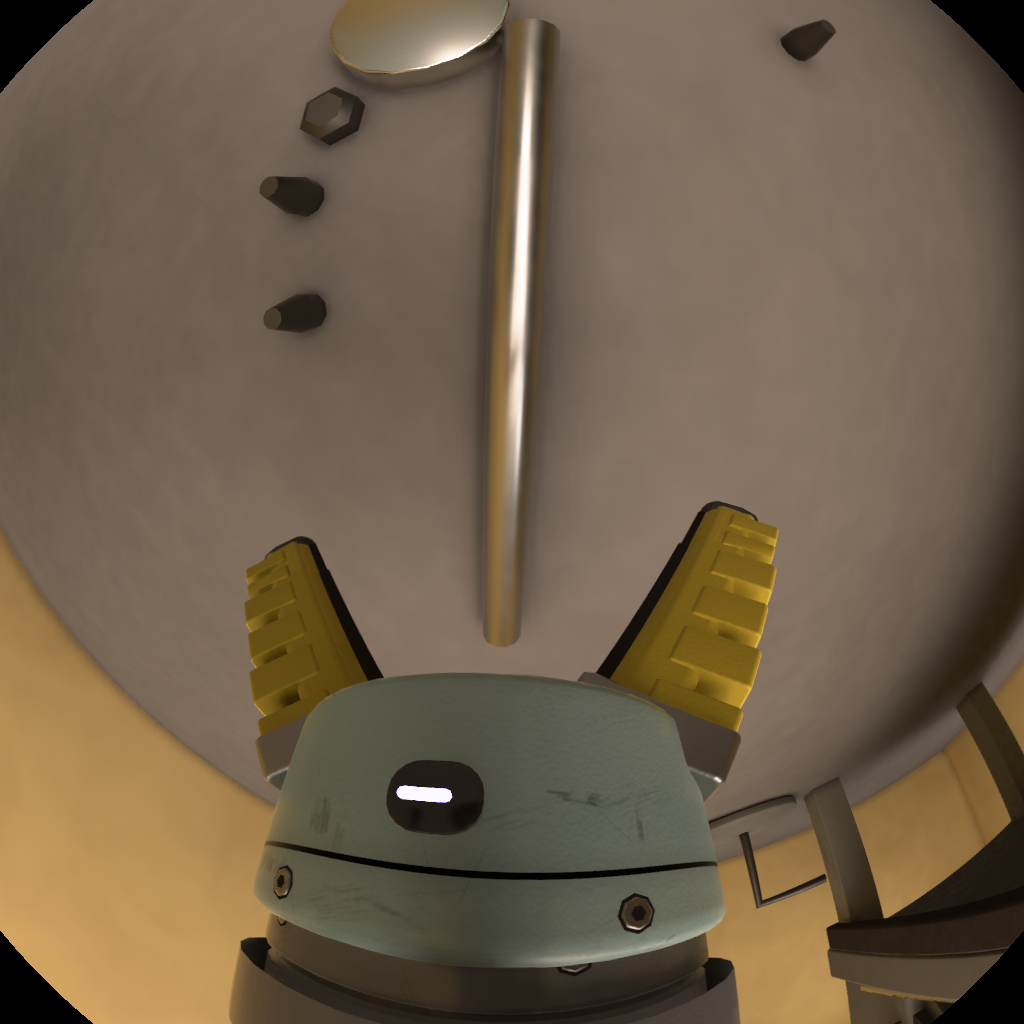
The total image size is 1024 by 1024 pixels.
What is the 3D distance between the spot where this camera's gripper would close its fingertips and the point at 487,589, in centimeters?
20.5

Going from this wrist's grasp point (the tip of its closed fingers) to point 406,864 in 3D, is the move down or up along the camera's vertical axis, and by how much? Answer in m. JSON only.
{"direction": "down", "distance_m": 0.016}

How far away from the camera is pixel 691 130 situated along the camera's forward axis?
0.158 metres

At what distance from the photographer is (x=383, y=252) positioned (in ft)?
0.700

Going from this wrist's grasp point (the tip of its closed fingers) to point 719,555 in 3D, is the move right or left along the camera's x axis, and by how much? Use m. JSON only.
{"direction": "right", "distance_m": 0.049}

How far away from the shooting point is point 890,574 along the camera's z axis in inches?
13.82

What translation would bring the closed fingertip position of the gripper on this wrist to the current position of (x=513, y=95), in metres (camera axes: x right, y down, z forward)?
(0.003, -0.248, 0.018)

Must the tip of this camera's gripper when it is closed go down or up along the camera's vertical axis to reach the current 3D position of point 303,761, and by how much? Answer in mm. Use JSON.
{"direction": "down", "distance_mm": 17}

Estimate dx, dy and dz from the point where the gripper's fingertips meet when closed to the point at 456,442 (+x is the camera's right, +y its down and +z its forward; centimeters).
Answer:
(-3.8, -6.6, 16.7)

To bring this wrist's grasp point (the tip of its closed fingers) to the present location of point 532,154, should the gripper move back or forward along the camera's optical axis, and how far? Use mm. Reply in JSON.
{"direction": "forward", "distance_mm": 38}

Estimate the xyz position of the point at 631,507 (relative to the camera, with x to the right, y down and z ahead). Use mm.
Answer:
(95, -4, 309)

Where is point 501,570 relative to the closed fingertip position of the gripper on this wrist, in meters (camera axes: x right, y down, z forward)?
(-0.006, 0.029, 0.182)

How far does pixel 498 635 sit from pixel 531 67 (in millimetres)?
419

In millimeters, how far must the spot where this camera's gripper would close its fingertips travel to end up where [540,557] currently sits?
221

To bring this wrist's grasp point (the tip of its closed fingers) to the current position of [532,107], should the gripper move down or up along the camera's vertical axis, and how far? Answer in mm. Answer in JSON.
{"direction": "up", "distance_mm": 239}

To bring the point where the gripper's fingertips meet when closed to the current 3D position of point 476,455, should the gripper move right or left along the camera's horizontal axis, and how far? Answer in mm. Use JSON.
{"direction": "left", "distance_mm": 24}

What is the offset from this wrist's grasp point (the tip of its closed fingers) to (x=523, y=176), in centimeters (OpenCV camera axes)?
(0.9, -19.8, 4.6)

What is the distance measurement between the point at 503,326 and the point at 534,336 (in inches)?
0.75

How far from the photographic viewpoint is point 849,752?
0.712 m
